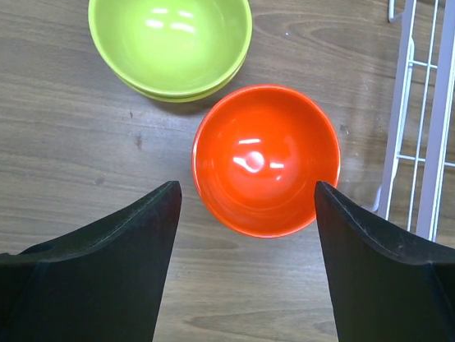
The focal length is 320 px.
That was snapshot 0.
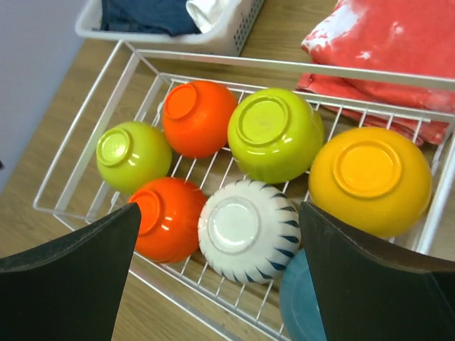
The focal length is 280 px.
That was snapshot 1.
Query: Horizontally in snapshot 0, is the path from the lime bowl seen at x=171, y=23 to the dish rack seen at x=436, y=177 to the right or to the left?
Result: Right
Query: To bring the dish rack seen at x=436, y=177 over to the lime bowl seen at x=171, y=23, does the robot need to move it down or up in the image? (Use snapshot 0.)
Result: Up
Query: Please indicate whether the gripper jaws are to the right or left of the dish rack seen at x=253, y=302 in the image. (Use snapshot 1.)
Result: Left
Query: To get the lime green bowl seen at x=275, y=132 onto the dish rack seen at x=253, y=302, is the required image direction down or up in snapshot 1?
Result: Down
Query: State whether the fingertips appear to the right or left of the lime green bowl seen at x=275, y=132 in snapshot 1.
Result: Left
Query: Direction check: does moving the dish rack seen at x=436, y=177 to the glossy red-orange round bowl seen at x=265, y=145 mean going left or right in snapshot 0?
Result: Left
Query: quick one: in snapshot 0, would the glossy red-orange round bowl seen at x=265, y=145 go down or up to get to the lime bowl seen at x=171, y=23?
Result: Up
